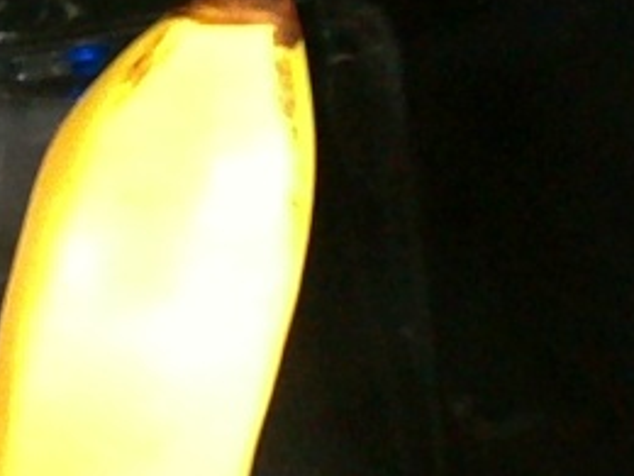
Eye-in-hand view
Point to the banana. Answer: (135, 320)
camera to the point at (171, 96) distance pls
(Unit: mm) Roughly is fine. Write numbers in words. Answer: ninety-eight millimetres
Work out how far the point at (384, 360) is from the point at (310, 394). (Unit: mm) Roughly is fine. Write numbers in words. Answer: sixteen millimetres
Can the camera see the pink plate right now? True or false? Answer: false
